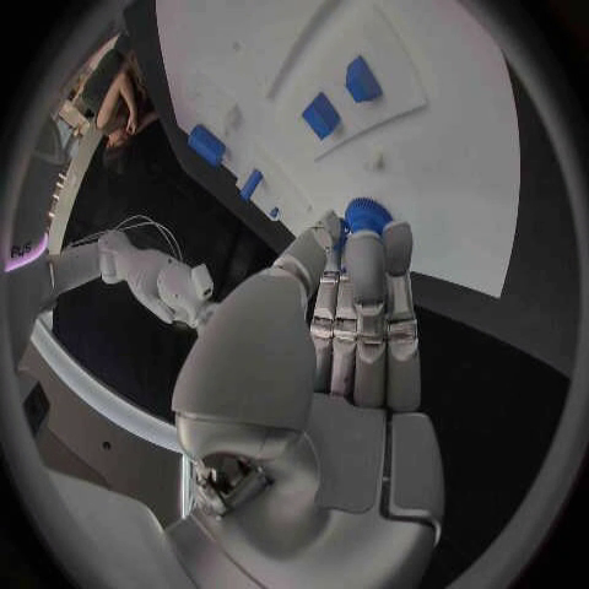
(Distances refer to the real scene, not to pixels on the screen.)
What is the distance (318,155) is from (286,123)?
1.56 inches

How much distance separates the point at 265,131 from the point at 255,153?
0.038m

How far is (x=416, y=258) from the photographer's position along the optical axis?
0.166 m

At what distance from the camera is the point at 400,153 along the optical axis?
88 mm

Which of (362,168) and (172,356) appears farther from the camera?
(172,356)

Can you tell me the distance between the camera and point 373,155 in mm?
100

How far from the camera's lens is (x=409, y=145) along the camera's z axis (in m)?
0.079

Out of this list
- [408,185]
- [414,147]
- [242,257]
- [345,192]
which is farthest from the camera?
[242,257]

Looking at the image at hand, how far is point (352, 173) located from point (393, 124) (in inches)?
2.41

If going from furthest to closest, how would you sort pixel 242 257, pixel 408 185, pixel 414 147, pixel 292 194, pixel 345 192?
1. pixel 242 257
2. pixel 292 194
3. pixel 345 192
4. pixel 408 185
5. pixel 414 147

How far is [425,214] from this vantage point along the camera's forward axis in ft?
0.370

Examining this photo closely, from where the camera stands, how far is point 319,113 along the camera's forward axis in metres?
0.081

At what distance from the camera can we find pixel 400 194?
117 mm

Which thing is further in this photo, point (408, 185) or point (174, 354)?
point (174, 354)

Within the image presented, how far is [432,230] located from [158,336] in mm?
1606

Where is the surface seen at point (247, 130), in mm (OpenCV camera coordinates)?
(-61, -163, 164)

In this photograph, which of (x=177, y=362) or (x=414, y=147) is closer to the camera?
(x=414, y=147)

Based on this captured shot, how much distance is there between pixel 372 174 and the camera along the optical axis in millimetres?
122

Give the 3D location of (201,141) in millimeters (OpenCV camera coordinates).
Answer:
(-146, -190, 193)

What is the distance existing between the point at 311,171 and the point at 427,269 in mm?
168

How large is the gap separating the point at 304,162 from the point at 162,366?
5.439ft

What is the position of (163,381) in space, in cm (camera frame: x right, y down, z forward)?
(-121.8, 63.4, 117.1)

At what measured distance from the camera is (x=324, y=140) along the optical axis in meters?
0.116
